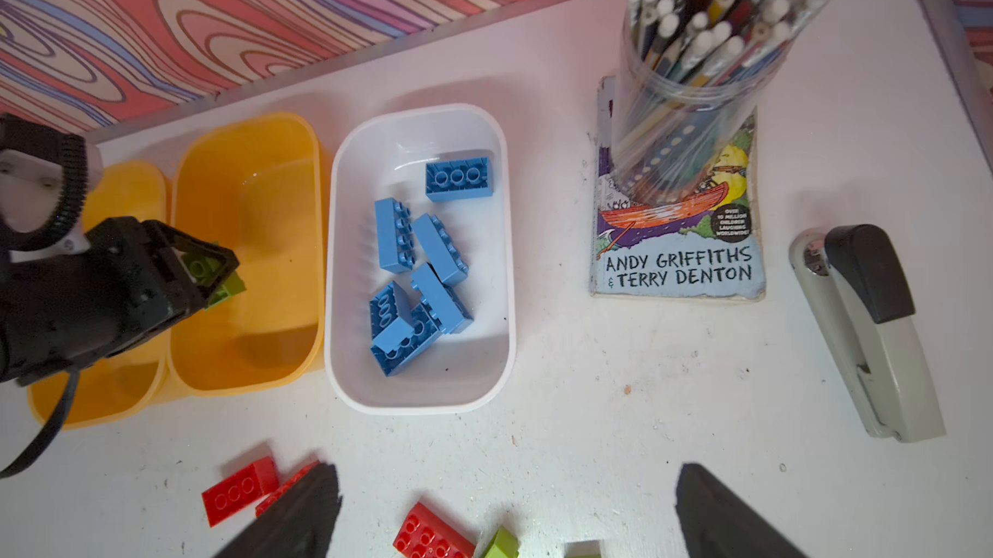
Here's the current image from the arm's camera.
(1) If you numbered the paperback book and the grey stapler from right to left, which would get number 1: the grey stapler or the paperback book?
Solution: the grey stapler
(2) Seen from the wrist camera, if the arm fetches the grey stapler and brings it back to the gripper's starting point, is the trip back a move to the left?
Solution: yes
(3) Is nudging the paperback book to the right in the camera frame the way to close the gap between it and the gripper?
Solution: no
